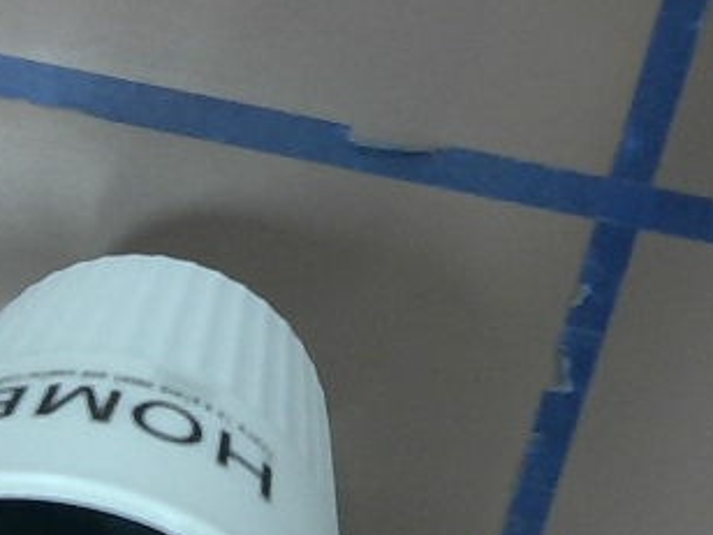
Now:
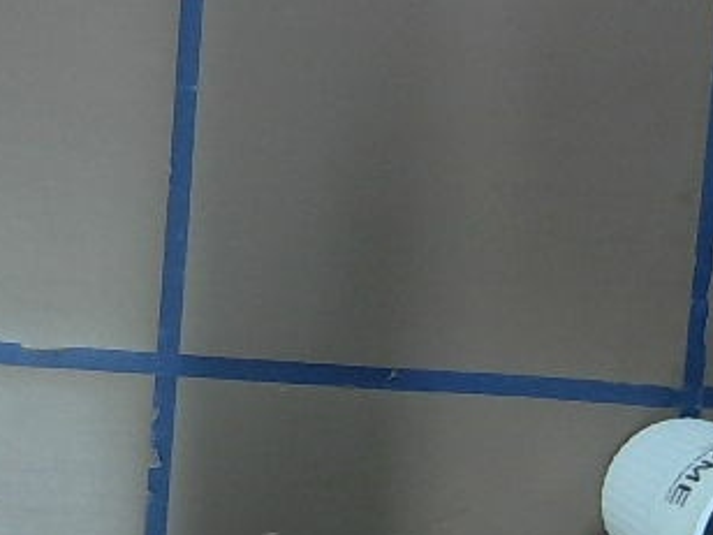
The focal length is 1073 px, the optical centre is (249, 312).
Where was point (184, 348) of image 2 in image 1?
[664, 177]
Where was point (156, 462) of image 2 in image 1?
[562, 382]
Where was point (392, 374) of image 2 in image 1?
out of view
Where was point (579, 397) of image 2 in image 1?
out of view
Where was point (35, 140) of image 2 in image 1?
out of view
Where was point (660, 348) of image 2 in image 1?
out of view
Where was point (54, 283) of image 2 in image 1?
[430, 16]
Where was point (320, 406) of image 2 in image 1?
out of view
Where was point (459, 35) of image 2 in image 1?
out of view
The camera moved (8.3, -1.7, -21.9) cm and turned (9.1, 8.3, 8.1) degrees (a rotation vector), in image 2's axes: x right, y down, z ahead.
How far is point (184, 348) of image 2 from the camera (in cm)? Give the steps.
Match in image 1: (664, 177)
Lens distortion: small
Corrected for the turn = (664, 177) rotated by (-9.1, -8.3, -8.1) degrees = (481, 307)
Parallax in x = 481 - 184 = 297 px
Pixels from centre = 481 - 249 = 232 px
Depth = (focal length * move right - pixels from centre * move ahead) / parallax = (1073 * 8.3 - 232 * (-21.9)) / 297 = (8905.9 - (-5080.8)) / 297 = 13986.7 / 297 = 47.1 cm
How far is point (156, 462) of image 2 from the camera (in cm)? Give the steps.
Match in image 1: (562, 382)
Lens distortion: small
Corrected for the turn = (562, 382) rotated by (-9.1, -8.3, -8.1) degrees = (422, 517)
Parallax in x = 422 - 156 = 266 px
Pixels from centre = 422 - 249 = 173 px
Depth = (focal length * move right - pixels from centre * move ahead) / parallax = (1073 * 8.3 - 173 * (-21.9)) / 266 = (8905.9 - (-3788.7)) / 266 = 12694.6 / 266 = 47.7 cm
